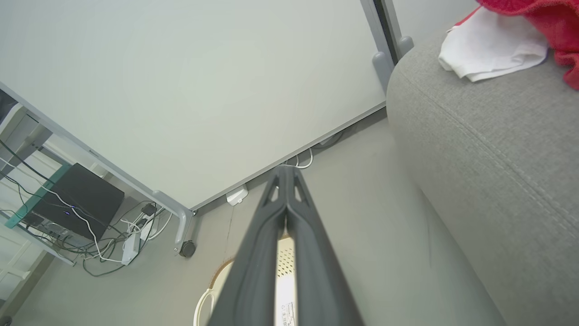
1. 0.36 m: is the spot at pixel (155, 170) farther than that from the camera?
Yes
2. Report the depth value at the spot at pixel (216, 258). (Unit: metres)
That's 0.803 m.
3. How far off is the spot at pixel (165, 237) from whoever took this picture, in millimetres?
It's about 1105 mm away.
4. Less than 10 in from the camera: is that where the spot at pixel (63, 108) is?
No
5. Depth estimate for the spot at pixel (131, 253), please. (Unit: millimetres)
Around 1138 mm.
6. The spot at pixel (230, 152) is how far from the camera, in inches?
Depth: 32.0 in.
